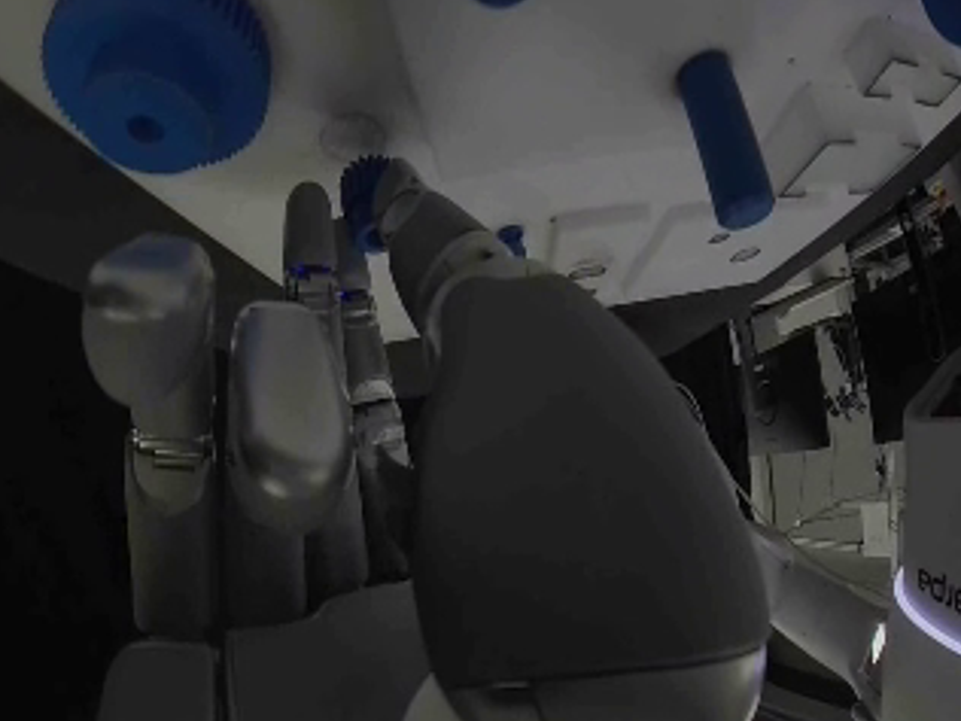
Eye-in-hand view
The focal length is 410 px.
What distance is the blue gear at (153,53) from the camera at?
About 7.0 centimeters.

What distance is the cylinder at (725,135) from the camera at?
About 8.4 centimeters.

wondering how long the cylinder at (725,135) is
About 3.9 centimeters.

